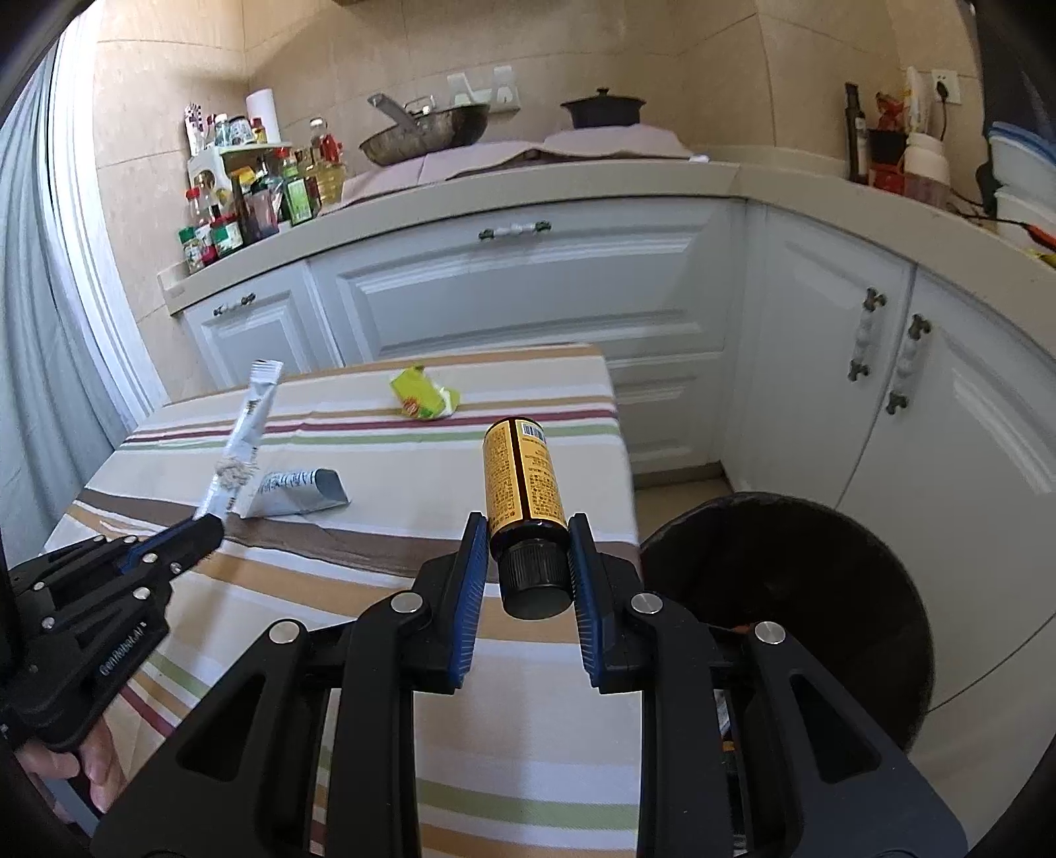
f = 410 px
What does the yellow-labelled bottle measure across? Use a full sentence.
The yellow-labelled bottle is roughly 2.2cm across.
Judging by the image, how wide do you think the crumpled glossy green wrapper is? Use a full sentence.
The width of the crumpled glossy green wrapper is 3.7cm.
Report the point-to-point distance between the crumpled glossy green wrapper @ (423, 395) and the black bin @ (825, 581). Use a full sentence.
The crumpled glossy green wrapper and the black bin sit about 39.8cm from each other.
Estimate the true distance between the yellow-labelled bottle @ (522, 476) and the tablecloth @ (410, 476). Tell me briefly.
Straight-line distance, the yellow-labelled bottle to the tablecloth: 18.1cm.
